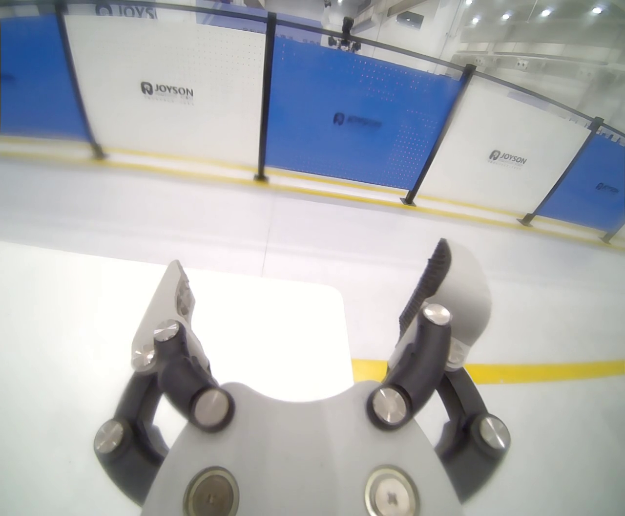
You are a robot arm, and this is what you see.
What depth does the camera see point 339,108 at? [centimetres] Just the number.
178.2
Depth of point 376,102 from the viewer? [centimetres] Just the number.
176.1
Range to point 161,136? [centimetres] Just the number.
188.6
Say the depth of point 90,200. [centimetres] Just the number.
151.3
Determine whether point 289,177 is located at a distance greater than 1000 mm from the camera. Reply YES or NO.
YES
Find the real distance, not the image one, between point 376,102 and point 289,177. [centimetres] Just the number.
91.3
